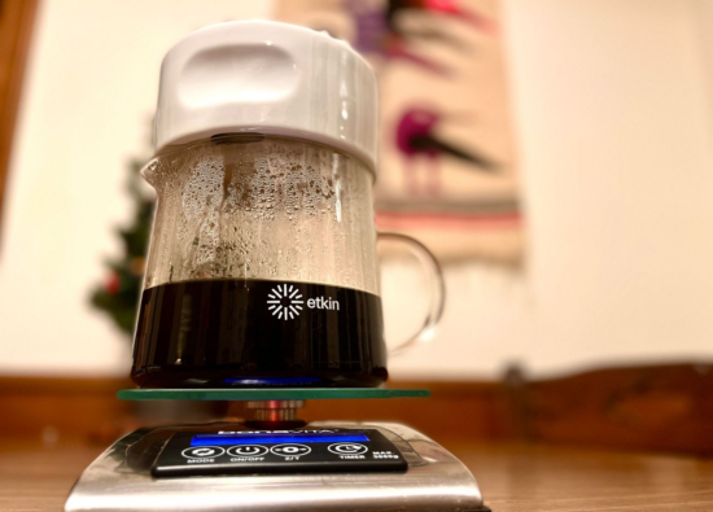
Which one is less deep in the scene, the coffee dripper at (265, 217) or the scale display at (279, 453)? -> The scale display.
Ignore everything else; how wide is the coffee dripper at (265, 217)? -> 5.4 inches.
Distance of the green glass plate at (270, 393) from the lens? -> 12.3 inches.
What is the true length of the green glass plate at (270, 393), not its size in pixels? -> 5.3 inches.
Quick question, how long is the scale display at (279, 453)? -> 3.9 inches.
